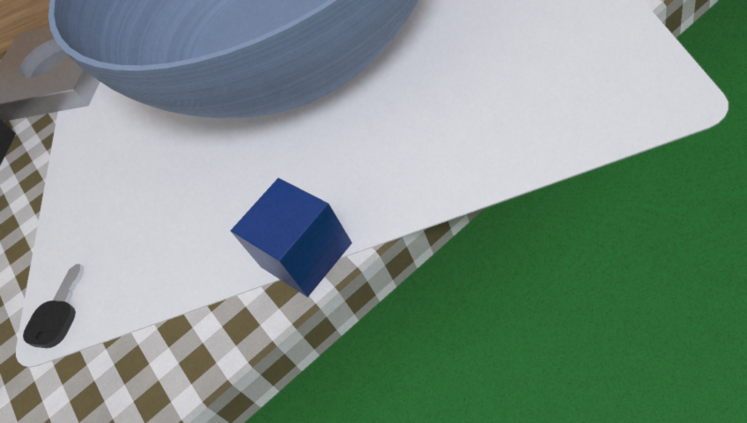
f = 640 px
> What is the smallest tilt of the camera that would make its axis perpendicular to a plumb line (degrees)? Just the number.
50
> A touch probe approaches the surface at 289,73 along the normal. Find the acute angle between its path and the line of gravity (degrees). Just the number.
70
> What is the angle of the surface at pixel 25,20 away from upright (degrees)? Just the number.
0
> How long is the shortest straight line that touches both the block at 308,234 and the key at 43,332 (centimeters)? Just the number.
9.0
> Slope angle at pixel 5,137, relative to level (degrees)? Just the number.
90
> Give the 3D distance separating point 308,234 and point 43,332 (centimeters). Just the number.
13.6
